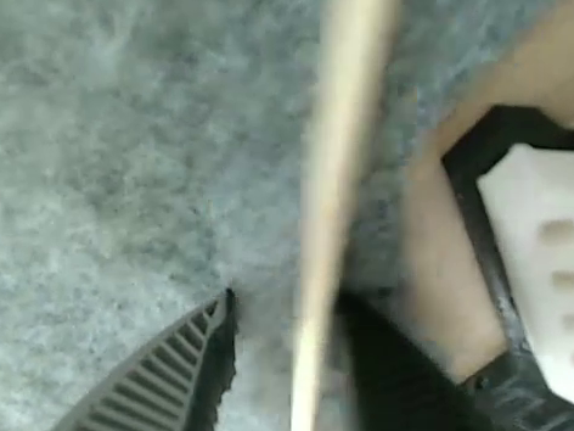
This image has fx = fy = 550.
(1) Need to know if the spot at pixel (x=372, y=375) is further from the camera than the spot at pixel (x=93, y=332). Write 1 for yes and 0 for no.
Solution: 0
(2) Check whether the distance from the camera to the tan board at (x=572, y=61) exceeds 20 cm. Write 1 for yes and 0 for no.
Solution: 0
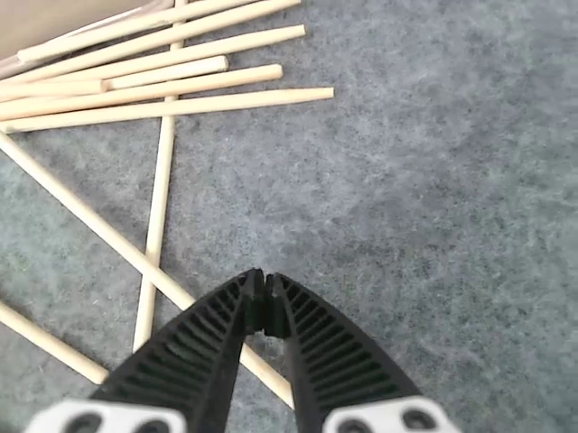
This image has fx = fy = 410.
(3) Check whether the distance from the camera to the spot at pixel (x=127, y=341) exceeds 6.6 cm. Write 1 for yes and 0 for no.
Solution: 1
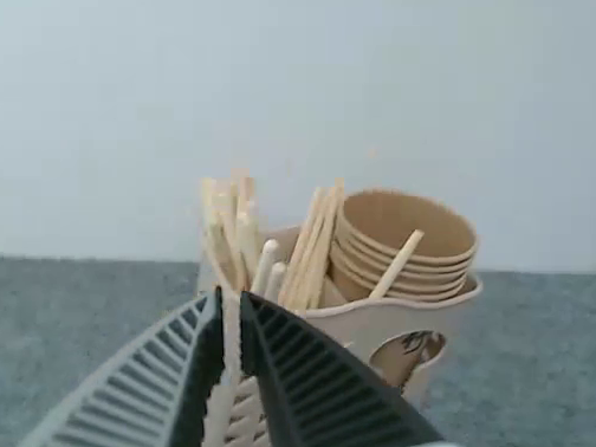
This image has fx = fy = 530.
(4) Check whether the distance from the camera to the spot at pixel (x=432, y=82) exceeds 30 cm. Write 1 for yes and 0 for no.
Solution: 1
